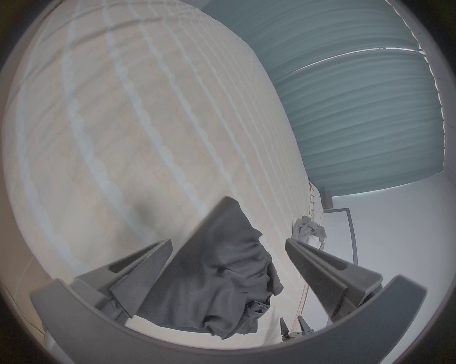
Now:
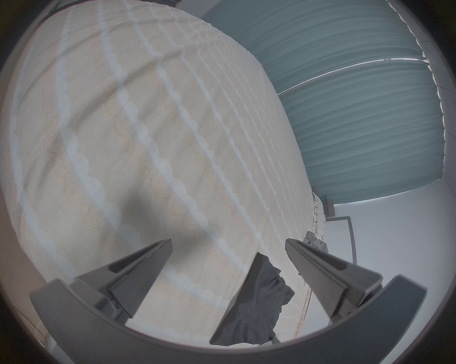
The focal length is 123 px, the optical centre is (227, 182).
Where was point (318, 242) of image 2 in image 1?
[315, 225]
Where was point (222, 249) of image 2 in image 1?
[164, 157]
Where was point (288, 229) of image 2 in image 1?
[275, 196]
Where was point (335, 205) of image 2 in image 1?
[333, 197]
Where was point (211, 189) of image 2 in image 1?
[163, 96]
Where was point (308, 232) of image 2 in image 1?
[303, 216]
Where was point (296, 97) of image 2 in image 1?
[291, 85]
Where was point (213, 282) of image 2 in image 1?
[141, 195]
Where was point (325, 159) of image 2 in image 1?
[322, 148]
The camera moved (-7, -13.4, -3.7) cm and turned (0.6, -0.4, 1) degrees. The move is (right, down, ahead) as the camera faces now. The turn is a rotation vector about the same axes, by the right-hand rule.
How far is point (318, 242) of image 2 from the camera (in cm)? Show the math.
In image 1: (315, 225)
Lens distortion: too large to triangulate
Depth ~ 56.0 cm
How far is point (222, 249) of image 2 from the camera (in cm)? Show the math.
In image 1: (164, 157)
Lens distortion: too large to triangulate
Depth ~ 18.0 cm
